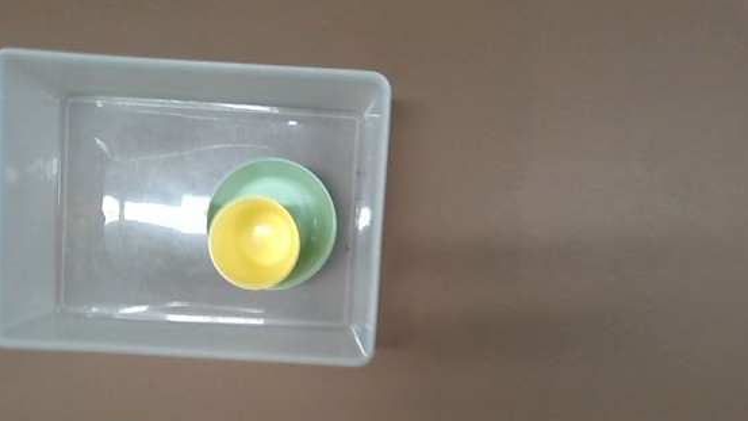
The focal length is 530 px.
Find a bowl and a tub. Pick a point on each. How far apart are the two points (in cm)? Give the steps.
Bowl: at (311, 217), depth: about 51.0 cm
Tub: at (22, 205), depth: about 46.2 cm
Difference across the image: about 25.6 cm
Depth difference = 51.0 - 46.2 = 4.8 cm
Total distance = sqrt(difference across the image^2 + depth difference^2) = sqrt(25.6^2 + 4.8^2) = 26.0 cm
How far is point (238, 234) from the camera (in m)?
0.447
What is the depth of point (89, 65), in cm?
43.1
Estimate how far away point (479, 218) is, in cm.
53.2
